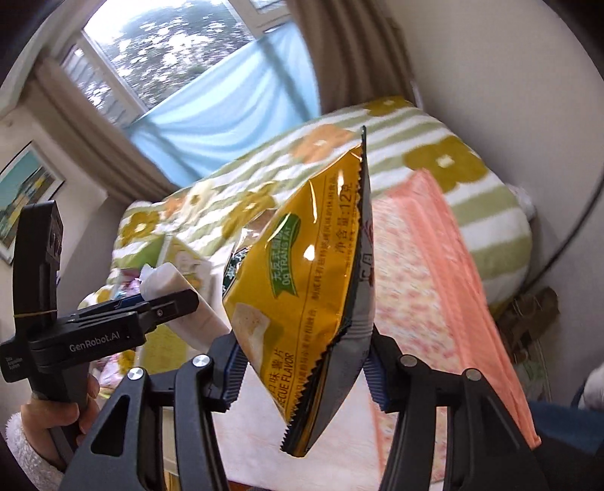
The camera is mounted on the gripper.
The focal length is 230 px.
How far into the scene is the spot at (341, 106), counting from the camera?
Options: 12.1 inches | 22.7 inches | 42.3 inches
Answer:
42.3 inches
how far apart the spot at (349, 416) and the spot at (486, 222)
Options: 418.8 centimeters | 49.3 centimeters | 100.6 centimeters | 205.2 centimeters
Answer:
49.3 centimeters
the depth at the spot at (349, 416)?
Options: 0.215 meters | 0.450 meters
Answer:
0.215 meters
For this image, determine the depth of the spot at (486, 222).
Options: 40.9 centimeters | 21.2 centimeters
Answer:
40.9 centimeters
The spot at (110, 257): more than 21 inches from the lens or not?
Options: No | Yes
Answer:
Yes
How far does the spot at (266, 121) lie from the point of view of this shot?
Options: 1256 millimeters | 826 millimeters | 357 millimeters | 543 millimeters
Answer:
1256 millimeters
